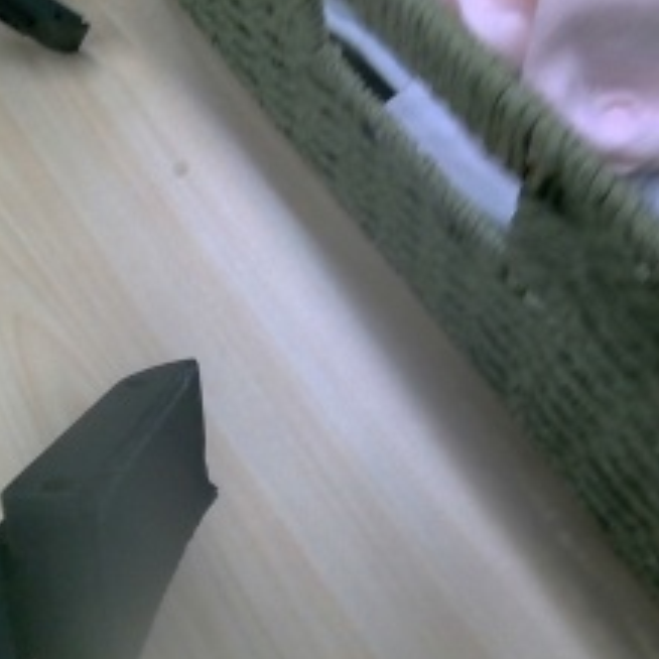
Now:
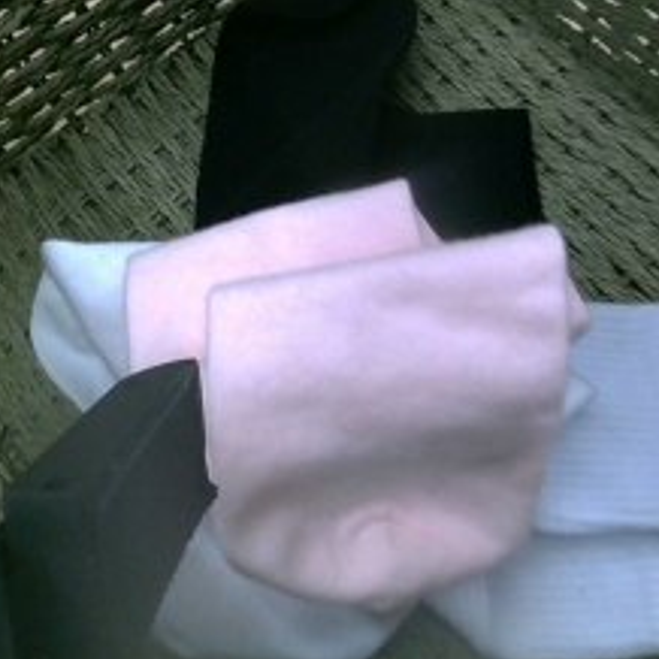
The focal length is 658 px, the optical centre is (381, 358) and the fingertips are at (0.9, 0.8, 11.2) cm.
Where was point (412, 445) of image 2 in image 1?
out of view
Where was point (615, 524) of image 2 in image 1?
out of view
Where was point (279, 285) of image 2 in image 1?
out of view
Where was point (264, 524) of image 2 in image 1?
[556, 64]
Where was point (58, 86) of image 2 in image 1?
out of view
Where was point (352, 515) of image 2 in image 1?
[605, 94]
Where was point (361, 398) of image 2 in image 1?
out of view
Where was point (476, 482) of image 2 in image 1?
out of view
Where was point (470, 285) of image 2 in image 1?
out of view
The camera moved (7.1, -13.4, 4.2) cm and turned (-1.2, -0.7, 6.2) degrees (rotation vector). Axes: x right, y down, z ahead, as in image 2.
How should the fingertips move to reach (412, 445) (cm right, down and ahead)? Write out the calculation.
Match in image 1: out of view, so can't triangulate
Estimated depth: about 14.9 cm
Right of the camera = (x - centre x) * depth / focal length = (412 - 381) * 14.9 / 658 = 0.7 cm
Down from the camera = (y - centre y) * depth / focal length = (445 - 358) * 14.9 / 658 = 2.0 cm
From the fingertips = (right, down, depth) - fingertips = (0.7, 2.0, 14.9) - (0.9, 0.8, 11.2) = (-0.2, 1.2, 3.7) cm
Would closing now pinch that exact spot? no
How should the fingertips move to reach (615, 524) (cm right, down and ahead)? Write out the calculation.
Match in image 1: out of view, so can't triangulate
Estimated depth: about 17.6 cm
Right of the camera = (x - centre x) * depth / focal length = (615 - 381) * 17.6 / 658 = 6.3 cm
Down from the camera = (y - centre y) * depth / focal length = (524 - 358) * 17.6 / 658 = 4.4 cm
From the fingertips = (right, down, depth) - fingertips = (6.3, 4.4, 17.6) - (0.9, 0.8, 11.2) = (5.4, 3.6, 6.4) cm
Would closing now pinch that exact spot? no
